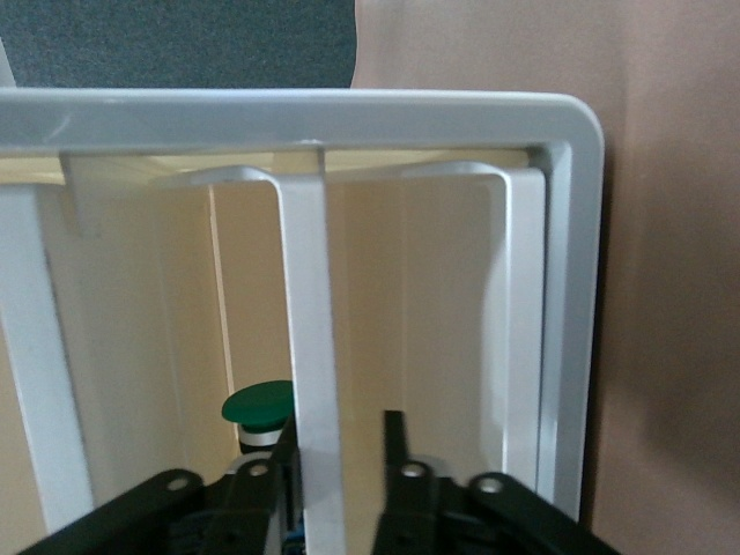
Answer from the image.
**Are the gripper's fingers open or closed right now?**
They're open.

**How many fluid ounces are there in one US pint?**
There are 16 US fluid ounces in one US pint.

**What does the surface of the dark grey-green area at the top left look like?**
Finely speckled, like carpet.

**Say the depth of pixel column 20, row 266. Tell me briefly.**
Roughly 10.3 cm from the viewpoint.

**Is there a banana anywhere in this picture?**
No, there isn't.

**Guess how far the spot near column 260, row 402 is from the lens. Answer in a sentence.**
I'd estimate 19.0 cm.

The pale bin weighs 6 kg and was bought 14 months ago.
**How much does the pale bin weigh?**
The pale bin weighs 6 kg.

